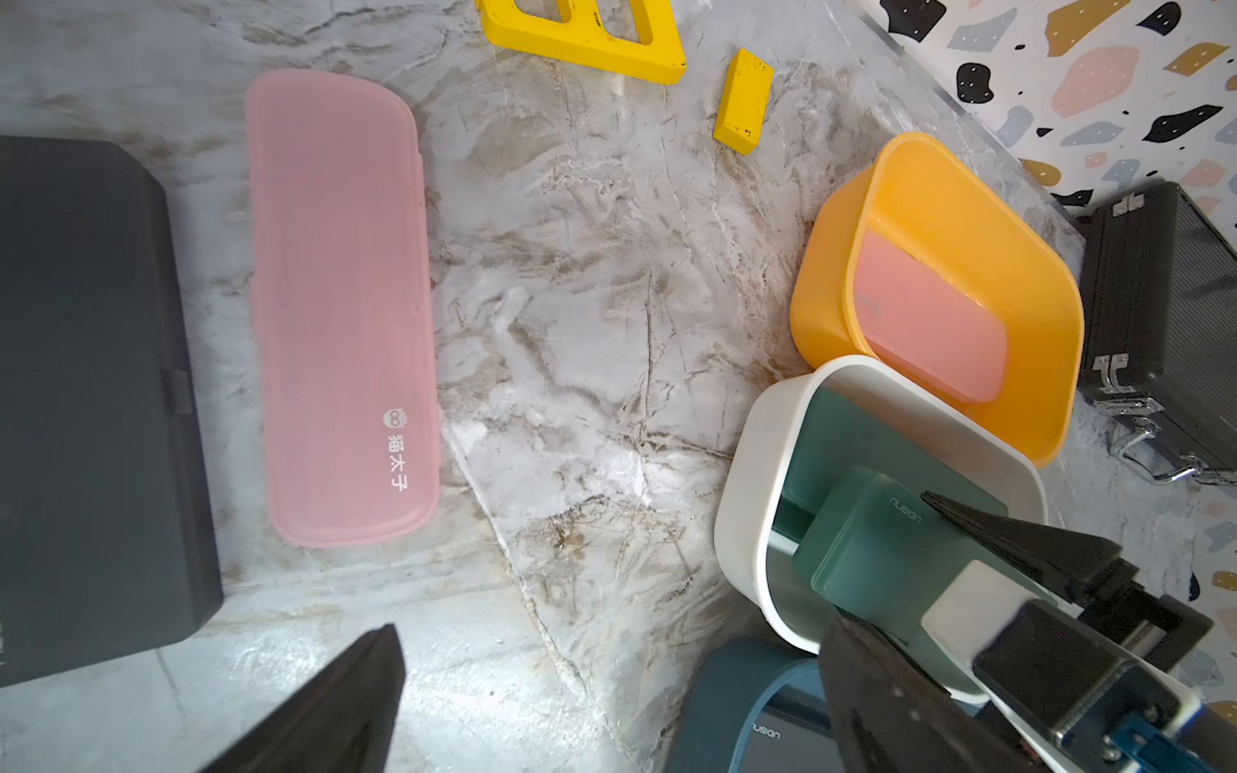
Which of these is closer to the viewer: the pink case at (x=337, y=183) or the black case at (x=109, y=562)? black case
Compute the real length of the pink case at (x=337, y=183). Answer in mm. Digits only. 216
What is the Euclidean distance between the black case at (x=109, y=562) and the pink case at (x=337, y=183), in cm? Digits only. 17.7
